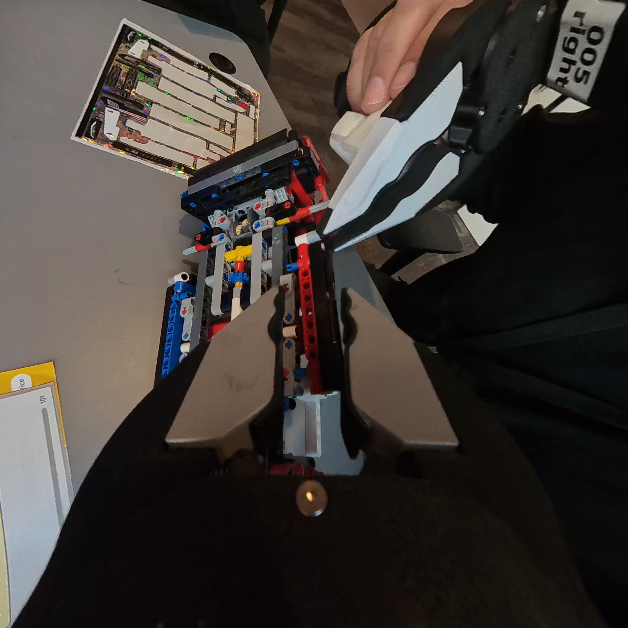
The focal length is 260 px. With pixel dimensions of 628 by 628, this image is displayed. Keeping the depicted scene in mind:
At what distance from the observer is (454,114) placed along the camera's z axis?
0.519ft

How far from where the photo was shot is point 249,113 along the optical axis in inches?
13.81

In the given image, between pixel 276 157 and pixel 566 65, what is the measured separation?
17.2 cm

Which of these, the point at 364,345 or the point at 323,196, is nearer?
the point at 364,345

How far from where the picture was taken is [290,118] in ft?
4.996

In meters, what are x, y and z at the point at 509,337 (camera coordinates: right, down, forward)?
(0.190, 0.022, 0.257)

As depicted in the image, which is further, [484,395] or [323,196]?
[484,395]

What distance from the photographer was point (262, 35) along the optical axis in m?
0.808

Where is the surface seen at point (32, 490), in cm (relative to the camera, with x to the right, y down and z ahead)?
(-15.8, 9.9, 14.7)

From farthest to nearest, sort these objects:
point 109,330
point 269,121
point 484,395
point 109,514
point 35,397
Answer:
point 269,121 > point 484,395 > point 109,330 > point 35,397 > point 109,514

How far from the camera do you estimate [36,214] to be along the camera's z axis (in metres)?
0.195

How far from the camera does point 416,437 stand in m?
0.064

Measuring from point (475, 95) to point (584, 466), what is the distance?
286 mm

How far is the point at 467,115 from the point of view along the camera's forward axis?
15.4 cm

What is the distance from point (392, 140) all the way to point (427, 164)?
0.147ft

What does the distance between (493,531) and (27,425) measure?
9.05 inches

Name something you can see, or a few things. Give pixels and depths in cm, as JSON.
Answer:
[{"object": "instruction booklet", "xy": [27, 459], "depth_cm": 15.1}, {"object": "grey table", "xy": [84, 255], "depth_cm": 20.1}, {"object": "sticker sheet", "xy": [169, 102], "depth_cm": 29.1}, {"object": "lego model", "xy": [244, 244], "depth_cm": 19.4}]

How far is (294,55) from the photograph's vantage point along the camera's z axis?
179.0 centimetres
